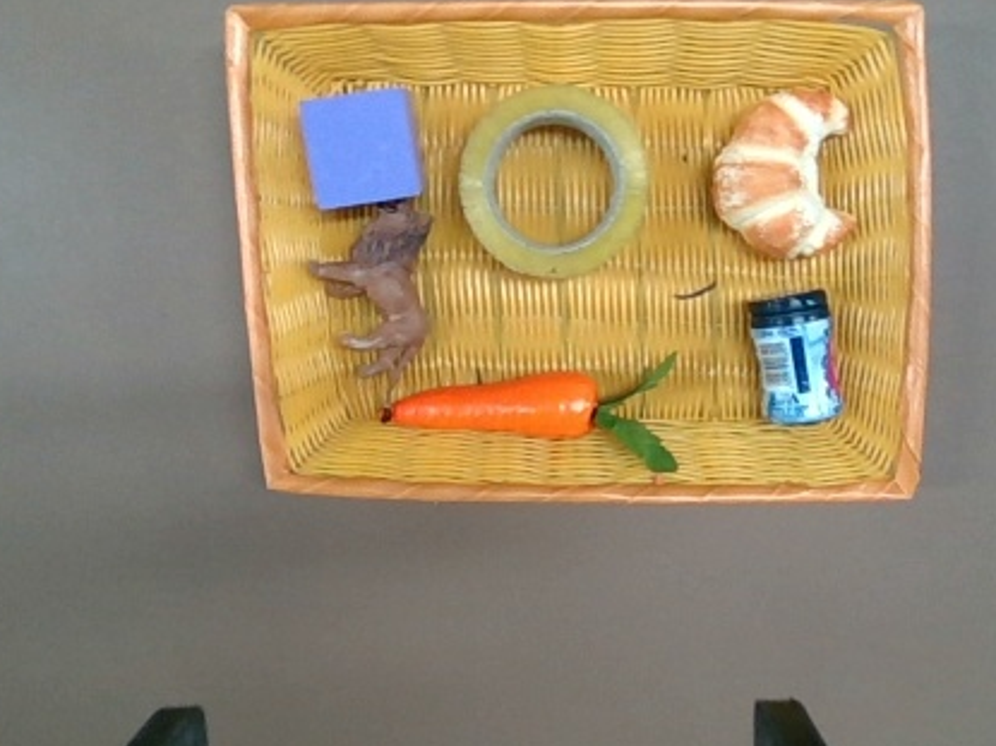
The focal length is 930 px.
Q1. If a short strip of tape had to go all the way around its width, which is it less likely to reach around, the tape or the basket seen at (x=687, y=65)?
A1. The basket

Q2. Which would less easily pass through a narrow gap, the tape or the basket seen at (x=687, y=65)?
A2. The basket

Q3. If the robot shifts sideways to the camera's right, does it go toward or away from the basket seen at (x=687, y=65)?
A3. Toward

